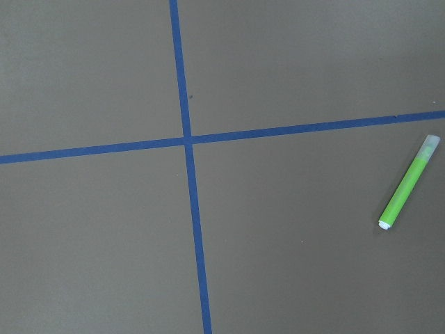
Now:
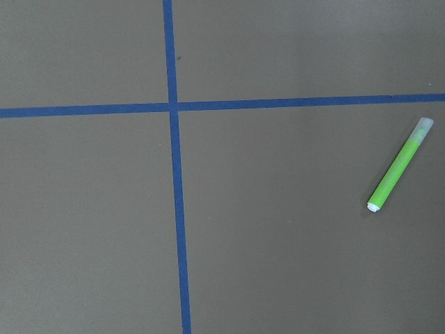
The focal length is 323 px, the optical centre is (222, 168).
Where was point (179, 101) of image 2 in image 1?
[192, 135]
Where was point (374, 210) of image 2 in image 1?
[385, 228]
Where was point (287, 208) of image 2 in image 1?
[299, 229]
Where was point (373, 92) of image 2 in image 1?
[377, 114]
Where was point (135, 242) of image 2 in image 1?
[158, 265]
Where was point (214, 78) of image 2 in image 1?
[223, 112]
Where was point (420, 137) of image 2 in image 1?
[427, 154]
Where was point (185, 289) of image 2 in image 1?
[206, 308]
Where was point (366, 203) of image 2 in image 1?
[377, 221]
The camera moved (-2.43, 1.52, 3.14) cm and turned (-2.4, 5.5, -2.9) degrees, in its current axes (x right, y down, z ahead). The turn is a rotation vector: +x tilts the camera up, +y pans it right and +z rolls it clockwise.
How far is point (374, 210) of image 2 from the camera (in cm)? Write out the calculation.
Match in image 1: (385, 228)
Lens distortion: small
Corrected for the turn = (385, 228) rotated by (2.4, -5.5, 2.9) degrees = (344, 219)
Shift in x = 344 - 374 = -30 px
Pixels from centre = 344 - 222 = 122 px
Depth = (focal length * move right - pixels from centre * move ahead) / shift = (323 * (-2.43) - 122 * 3.14) / (-30) = (-784.89 - 383.08) / (-30) = -1167.97 / (-30) = 38.9 cm
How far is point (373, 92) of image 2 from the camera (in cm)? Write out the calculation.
Match in image 1: (377, 114)
Lens distortion: small
Corrected for the turn = (377, 114) rotated by (2.4, -5.5, 2.9) degrees = (344, 109)
Shift in x = 344 - 373 = -29 px
Pixels from centre = 344 - 222 = 122 px
Depth = (focal length * move right - pixels from centre * move ahead) / shift = (323 * (-2.43) - 122 * 3.14) / (-29) = (-784.89 - 383.08) / (-29) = -1167.97 / (-29) = 40.3 cm
